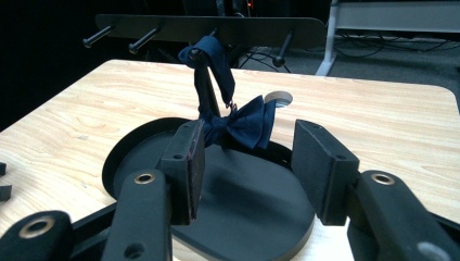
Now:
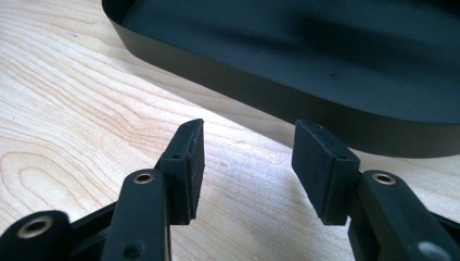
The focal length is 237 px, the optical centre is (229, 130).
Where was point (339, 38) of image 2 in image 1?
[231, 192]
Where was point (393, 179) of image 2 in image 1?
on the gripper
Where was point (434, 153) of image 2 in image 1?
out of view
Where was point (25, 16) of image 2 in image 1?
[54, 170]
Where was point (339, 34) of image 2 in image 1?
[231, 188]
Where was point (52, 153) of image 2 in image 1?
out of view
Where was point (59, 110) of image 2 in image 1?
hidden
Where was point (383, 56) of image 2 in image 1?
[250, 205]
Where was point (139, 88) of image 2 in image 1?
hidden
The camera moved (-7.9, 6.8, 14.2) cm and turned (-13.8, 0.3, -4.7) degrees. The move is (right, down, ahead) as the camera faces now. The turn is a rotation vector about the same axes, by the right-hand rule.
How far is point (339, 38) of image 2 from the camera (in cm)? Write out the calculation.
In image 1: (231, 192)
Lens distortion: small
Without the rotation = (231, 192) rotated by (13.8, -0.3, 4.7) degrees = (227, 134)
Shift in x = 227 - 339 = -112 px
Pixels from centre = 227 - 229 = -2 px
Depth = (focal length × move right - pixels from centre × move ahead) / shift = (237 × (-7.9) - (-2) × 14.2) / (-112) = (-1872.3 - (-28.4)) / (-112) = -1843.9 / (-112) = 16.5 cm
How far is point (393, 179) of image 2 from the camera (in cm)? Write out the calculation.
In image 1: it moves with the camera, so can't triangulate
Depth ≈ 6.6 cm
